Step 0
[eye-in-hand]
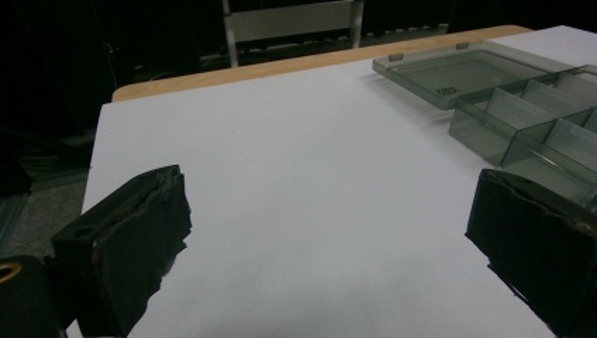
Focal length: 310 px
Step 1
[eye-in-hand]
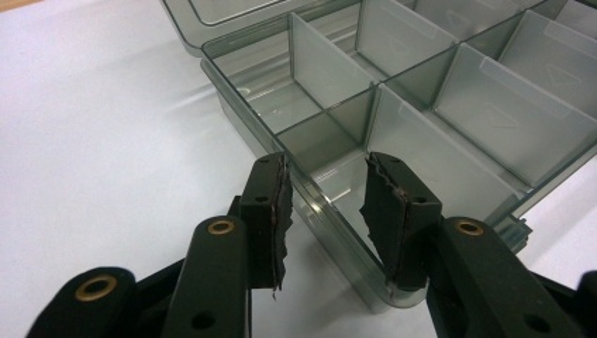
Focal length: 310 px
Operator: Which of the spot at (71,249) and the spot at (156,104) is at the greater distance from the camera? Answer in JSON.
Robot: {"estimate": "spot at (156,104)"}
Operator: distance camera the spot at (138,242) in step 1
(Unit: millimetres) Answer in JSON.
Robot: {"estimate_mm": 127}
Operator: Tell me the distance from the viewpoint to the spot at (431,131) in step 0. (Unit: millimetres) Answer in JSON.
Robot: {"estimate_mm": 314}
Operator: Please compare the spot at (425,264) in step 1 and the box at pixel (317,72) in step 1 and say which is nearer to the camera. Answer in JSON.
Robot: {"estimate": "spot at (425,264) in step 1"}
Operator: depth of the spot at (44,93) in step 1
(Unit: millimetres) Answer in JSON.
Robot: {"estimate_mm": 181}
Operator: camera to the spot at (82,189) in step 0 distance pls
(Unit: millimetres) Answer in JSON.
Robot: {"estimate_mm": 1171}
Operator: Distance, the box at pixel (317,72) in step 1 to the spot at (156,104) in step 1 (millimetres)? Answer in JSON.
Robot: {"estimate_mm": 93}
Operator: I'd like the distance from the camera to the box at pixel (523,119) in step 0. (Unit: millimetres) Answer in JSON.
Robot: {"estimate_mm": 281}
